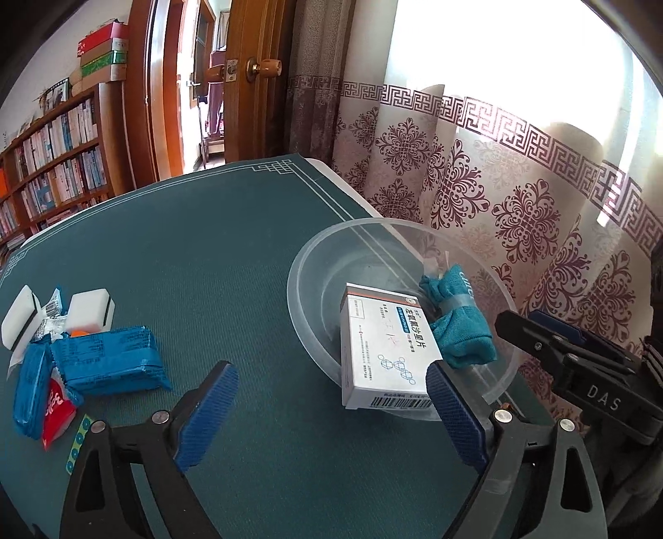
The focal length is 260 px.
Estimate the distance that separates the table near 207,248 and the curtain near 497,186. Answer in mm. Digits only.

388

Depth reading at the pill box near 385,344 (mm)? Digits only.

154

Is the camera more than 260 millimeters away from the surface at 241,473?

no

Give the depth of the bowl near 298,290 relative to the camera. Answer in mm. Digits only.

200

Which one is farther, camera-wise: the teal cloth roll near 456,328 or the table near 207,248?

table

In three-dimensional space, how far apart are the teal cloth roll near 456,328 and the bowl near 298,290 (mm)? Digits only.

128

Estimate depth: the curtain near 497,186. Answer in mm. Digits only.

279

